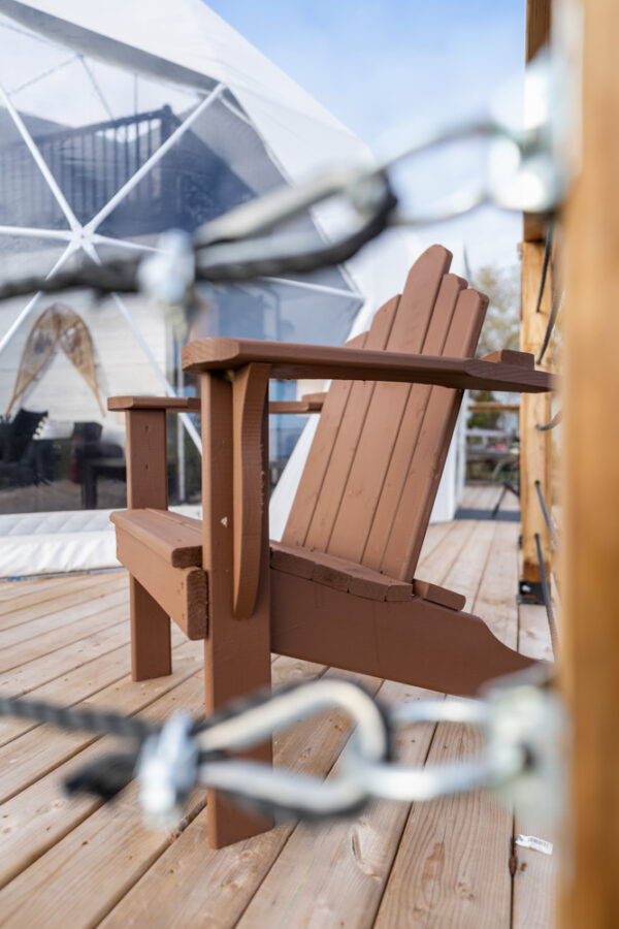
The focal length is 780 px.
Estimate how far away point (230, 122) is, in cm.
259.6
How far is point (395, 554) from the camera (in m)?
1.132
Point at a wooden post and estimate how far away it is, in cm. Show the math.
Location: (532, 418)
Endpoints: (532, 242), (535, 579)
Span in the image = √((535 − 532)² + (579 − 242)²) = 337 px
Real span ≈ 86.5 cm
Distance = focal length × real span ÷ span in the image = 780 × 86.5 ÷ 337 = 200.2 cm
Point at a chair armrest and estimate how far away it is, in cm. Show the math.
Location: (362, 366)
Endpoints: (183, 351), (554, 379)
Span in the image = √((554 − 183)² + (379 − 351)²) = 372 px
Real span ≈ 42.3 cm
Distance = focal length × real span ÷ span in the image = 780 × 42.3 ÷ 372 = 88.7 cm
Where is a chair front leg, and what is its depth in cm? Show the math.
Location: (234, 563)
Endpoints: (230, 843), (238, 373)
Span in the image = √((238 − 230)² + (843 − 373)²) = 470 px
Real span ≈ 55.2 cm
Distance = focal length × real span ÷ span in the image = 780 × 55.2 ÷ 470 = 91.6 cm
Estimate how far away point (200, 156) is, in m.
2.532
